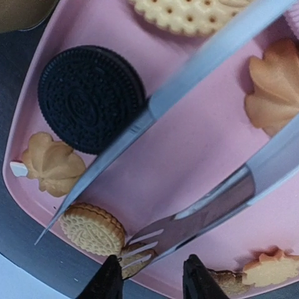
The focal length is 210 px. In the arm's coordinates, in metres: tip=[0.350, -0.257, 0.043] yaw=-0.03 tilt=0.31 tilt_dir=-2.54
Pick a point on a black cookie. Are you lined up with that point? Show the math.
Black cookie: pixel (90, 99)
Spot straight below the gripper: (164, 226)
Error right in the image ≈ -0.031 m
Error up in the image ≈ 0.071 m
Image right, in the arm's axes = (cos(yaw), sin(yaw)) = (cos(-0.03), sin(-0.03)) = (1.000, -0.030)
Image up, in the arm's axes = (-sin(yaw), cos(yaw)) = (0.030, 1.000)
Move = error right × image right + error up × image up = -0.031 × (1.000, -0.030) + 0.071 × (0.030, 1.000) = (-0.029, 0.072) m
Goal = tip + move = (0.350, -0.257) + (-0.029, 0.072) = (0.321, -0.185) m
Distance to move = √((-0.029)² + 0.072²) = 0.078 m
Lined up (within 0.02 m)? 0.078 ≥ 0.02, so no
